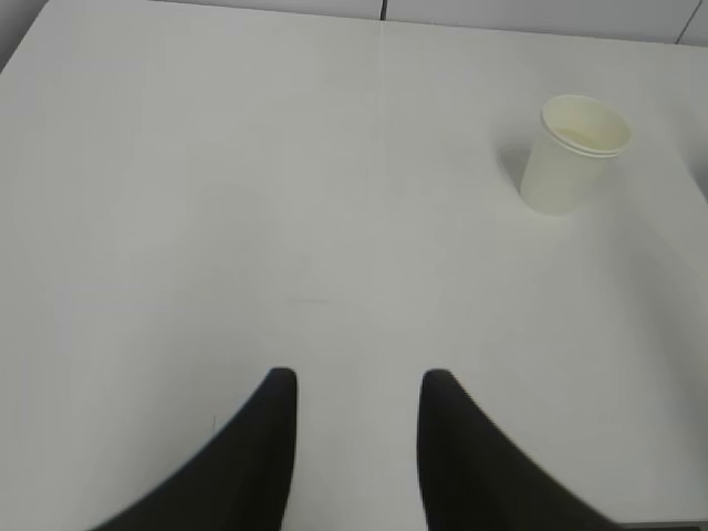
Prompt: How far must the end effector move forward until its tips are level with the cup at x=583, y=133?
Response: 38.7 centimeters.

Prompt: is the cup at x=583, y=133 on the gripper's right side
Response: Yes.

